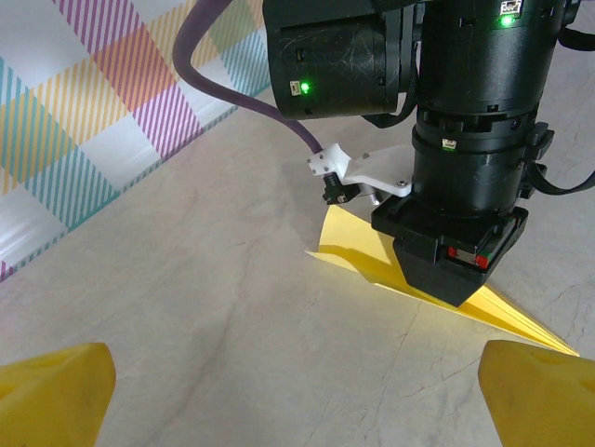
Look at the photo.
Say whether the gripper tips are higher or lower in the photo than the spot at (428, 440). higher
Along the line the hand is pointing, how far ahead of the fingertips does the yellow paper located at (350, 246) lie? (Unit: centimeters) 21.1
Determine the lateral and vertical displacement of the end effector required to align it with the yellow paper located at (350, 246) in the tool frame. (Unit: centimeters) right by 5.0, down by 8.5
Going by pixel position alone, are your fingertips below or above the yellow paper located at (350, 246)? below
